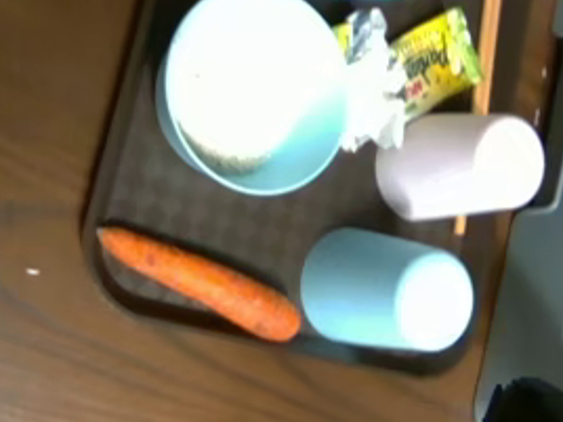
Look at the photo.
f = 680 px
What distance separates the carrot at pixel column 198, row 284 from the camera?
15.2 inches, roughly.
From the camera's point of view, is the spot at pixel column 72, row 374 or the spot at pixel column 362, row 122 farther away?
The spot at pixel column 362, row 122 is the more distant one.
Which of the two, the spot at pixel column 429, row 164 or the spot at pixel column 240, row 7, is further from the camera?
It's the spot at pixel column 429, row 164.
How far is the spot at pixel column 156, row 116 from me, looking through this camera?
The spot at pixel column 156, row 116 sits about 15.6 inches away.
How much distance lies between the spot at pixel column 362, row 122 and the carrot at pixel column 198, row 284, point to point?
Looks like 5.8 inches.
What's the depth of the spot at pixel column 230, row 152 in this frame?
That's 16.1 inches.
